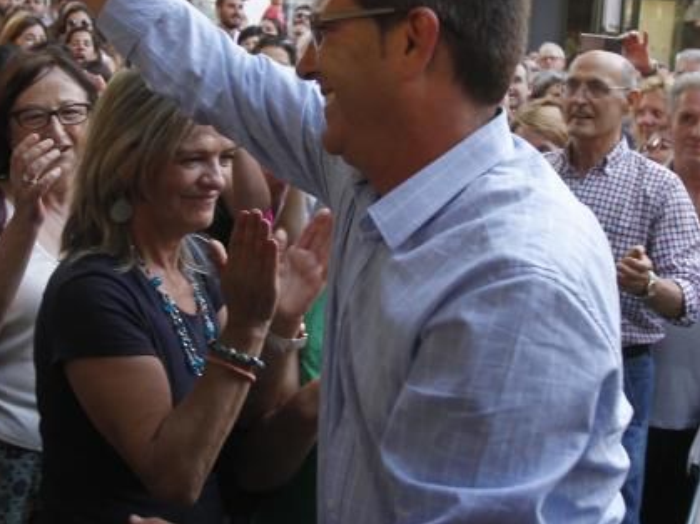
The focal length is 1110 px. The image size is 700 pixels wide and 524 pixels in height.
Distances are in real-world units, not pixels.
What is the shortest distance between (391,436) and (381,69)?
0.50m

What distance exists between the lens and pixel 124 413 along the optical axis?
2.03 meters

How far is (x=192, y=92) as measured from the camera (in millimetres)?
1951

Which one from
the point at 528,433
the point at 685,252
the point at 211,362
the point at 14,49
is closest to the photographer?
the point at 528,433

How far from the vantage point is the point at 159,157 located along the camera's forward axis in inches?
90.0

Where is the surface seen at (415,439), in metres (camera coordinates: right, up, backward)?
(0.08, -0.22, -1.42)

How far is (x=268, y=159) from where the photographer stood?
6.78ft

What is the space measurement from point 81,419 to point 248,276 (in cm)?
53

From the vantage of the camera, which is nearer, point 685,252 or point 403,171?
point 403,171

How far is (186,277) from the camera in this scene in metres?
2.49

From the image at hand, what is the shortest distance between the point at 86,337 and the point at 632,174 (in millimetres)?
2641

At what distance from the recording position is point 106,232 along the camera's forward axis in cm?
226

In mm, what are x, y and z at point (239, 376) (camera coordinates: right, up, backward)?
(-187, -191, -1908)

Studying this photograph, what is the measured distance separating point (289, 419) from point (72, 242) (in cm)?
60

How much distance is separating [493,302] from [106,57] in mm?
5284

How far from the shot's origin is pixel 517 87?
22.2ft

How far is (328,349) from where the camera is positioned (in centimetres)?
168

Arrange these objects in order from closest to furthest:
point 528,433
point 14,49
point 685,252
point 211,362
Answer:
point 528,433
point 211,362
point 14,49
point 685,252

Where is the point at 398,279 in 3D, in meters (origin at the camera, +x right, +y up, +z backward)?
(0.06, -0.02, -1.50)

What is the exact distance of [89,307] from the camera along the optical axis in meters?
2.10

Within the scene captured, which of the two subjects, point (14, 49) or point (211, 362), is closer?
point (211, 362)

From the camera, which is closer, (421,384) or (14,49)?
(421,384)

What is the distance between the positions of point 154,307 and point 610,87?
97.2 inches
